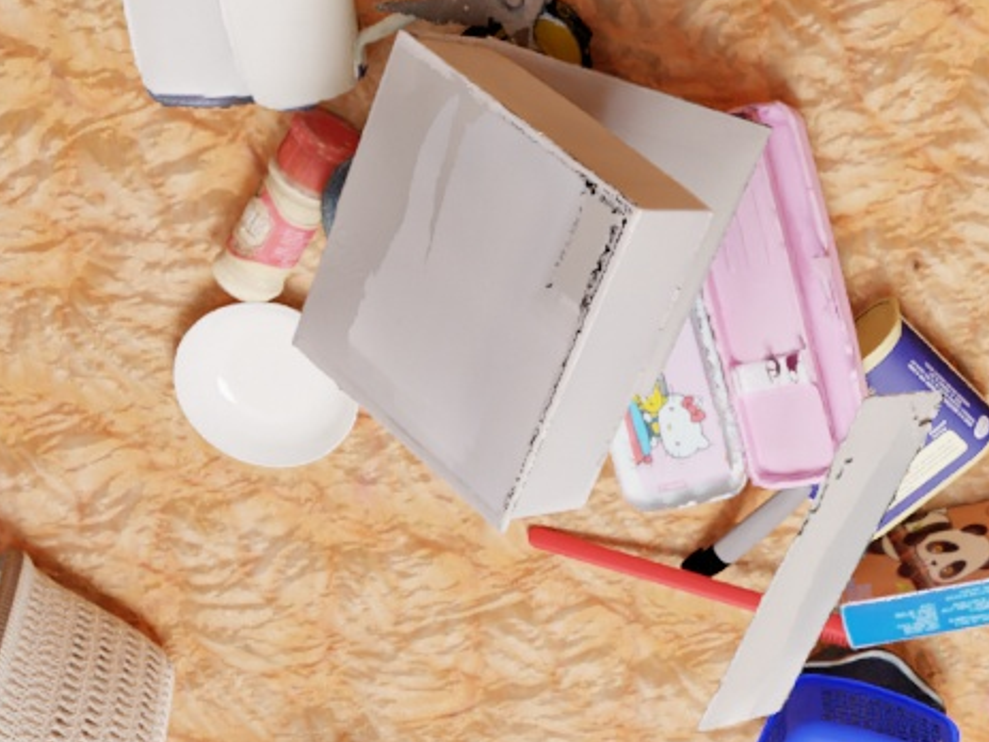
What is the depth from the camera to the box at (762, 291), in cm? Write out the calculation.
Edge pixels: (793, 110), (649, 511)
Real size parallel to the image plane ≈ 22.8 cm
Apparent size = sqrt((793 - 649)^2 + (511 - 110)^2) = 426 px
Focal length ≈ 1960 px
Depth = focal length * real size / apparent size = 1960 * 22.8 / 426 = 104.9 cm
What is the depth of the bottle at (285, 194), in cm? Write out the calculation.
Edge pixels: (336, 115), (237, 301)
Real size parallel to the image plane ≈ 11.3 cm
Apparent size = sqrt((336 - 237)^2 + (301 - 115)^2) = 211 px
Depth = focal length * real size / apparent size = 1960 * 11.3 / 211 = 105.0 cm
